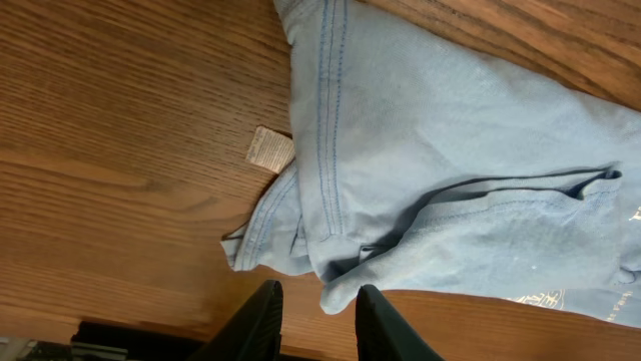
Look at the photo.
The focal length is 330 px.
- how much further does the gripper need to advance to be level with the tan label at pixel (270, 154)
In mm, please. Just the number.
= 111
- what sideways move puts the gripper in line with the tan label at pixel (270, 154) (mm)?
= left: 30
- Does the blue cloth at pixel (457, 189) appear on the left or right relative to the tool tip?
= right
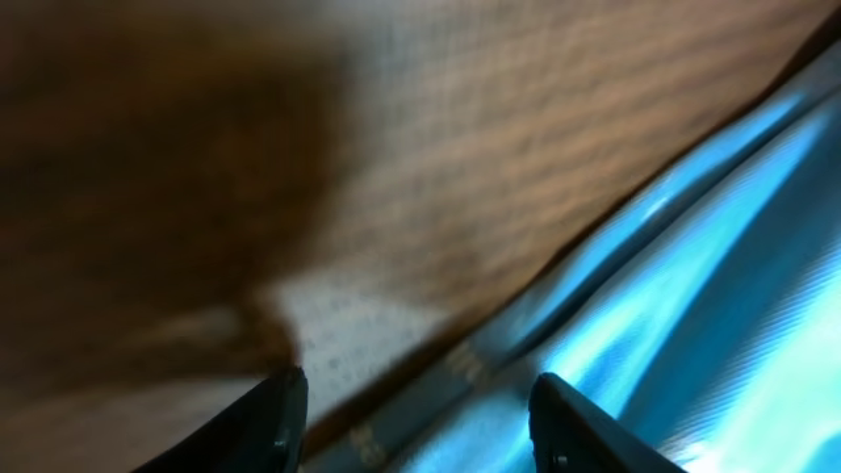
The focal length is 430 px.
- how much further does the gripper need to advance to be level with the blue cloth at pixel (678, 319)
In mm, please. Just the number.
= 27
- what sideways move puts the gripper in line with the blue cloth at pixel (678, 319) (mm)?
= right: 74
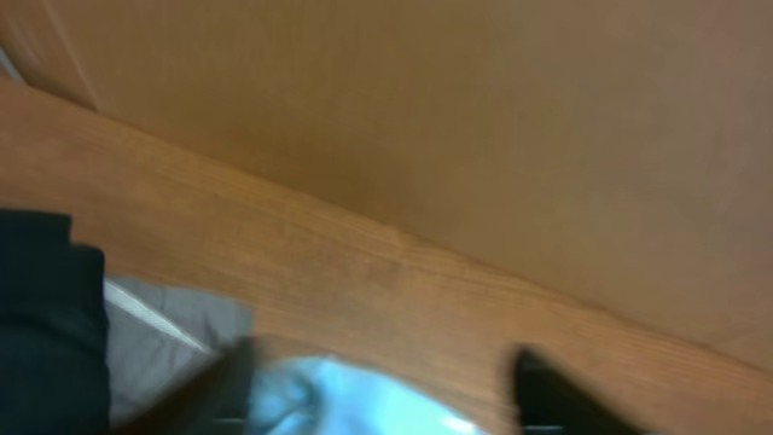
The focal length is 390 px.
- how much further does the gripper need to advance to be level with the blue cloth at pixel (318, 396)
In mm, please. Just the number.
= 171
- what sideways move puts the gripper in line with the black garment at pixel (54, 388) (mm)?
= left: 183
